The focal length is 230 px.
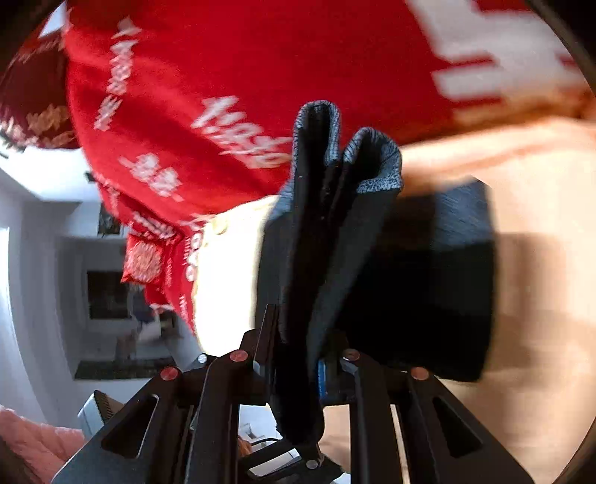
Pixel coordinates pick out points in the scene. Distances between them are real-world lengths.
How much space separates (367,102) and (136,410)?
0.802 feet

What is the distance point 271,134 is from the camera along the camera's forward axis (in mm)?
246

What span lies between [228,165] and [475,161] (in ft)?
1.228

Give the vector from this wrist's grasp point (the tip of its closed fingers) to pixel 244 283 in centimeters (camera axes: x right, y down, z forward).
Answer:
(-10.5, 3.1, 35.8)

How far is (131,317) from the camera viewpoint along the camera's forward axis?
297.3cm

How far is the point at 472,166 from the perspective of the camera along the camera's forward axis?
15.7cm

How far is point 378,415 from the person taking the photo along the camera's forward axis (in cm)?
5.2

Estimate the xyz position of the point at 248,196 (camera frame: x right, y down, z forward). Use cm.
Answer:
(-9.0, -11.5, 45.6)

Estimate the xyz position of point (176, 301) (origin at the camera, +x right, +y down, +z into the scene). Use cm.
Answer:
(-63.0, 26.8, 111.5)

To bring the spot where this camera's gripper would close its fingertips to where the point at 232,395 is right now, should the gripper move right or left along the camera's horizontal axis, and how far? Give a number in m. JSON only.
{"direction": "left", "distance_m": 0.020}

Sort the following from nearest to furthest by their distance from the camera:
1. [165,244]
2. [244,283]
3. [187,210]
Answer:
[244,283] < [187,210] < [165,244]

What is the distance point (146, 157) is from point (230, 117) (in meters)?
0.290

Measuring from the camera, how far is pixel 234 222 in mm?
548

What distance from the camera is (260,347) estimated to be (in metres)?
0.090

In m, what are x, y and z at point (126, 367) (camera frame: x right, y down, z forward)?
(-2.848, 1.964, 2.774)

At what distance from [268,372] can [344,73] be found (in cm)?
20.7

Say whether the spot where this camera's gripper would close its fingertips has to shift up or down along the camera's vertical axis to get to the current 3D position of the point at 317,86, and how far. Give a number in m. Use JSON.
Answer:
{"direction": "up", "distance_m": 0.183}

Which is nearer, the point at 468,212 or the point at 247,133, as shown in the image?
the point at 468,212

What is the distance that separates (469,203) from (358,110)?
0.411 ft

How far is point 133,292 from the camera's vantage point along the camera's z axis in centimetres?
295.1

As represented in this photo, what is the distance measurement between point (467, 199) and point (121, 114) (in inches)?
19.70

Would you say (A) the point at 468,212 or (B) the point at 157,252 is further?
(B) the point at 157,252

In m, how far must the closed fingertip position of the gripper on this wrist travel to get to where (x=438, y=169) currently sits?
0.198

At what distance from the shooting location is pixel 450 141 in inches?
6.69

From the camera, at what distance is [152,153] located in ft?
1.234

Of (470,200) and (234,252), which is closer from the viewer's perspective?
(470,200)

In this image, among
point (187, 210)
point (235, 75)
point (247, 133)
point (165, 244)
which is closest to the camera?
point (235, 75)
